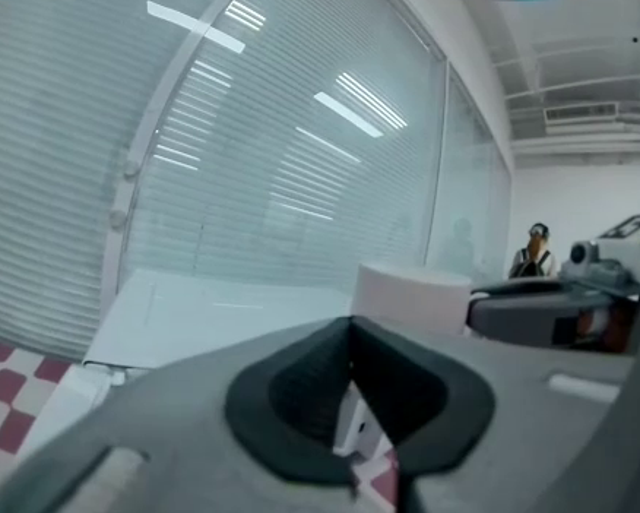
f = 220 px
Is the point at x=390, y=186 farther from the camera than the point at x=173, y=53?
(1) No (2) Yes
2
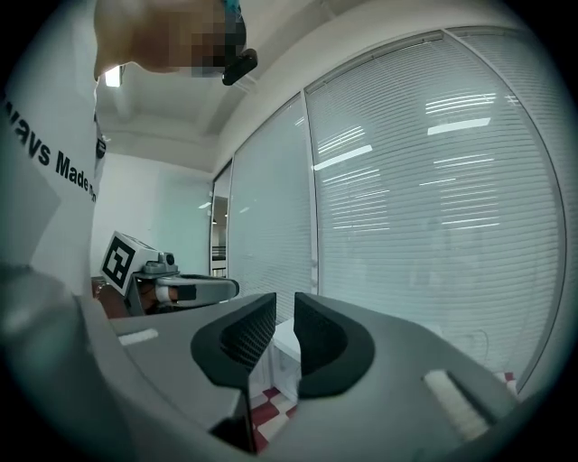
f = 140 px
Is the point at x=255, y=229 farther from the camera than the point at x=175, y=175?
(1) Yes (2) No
2
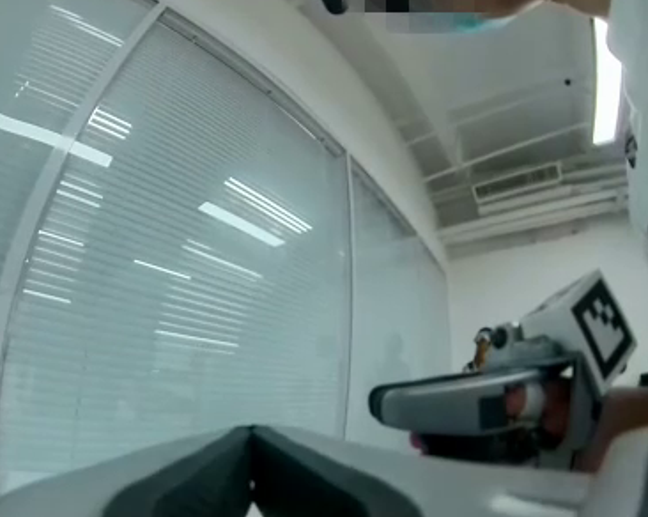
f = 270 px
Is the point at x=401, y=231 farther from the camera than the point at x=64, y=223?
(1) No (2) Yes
2
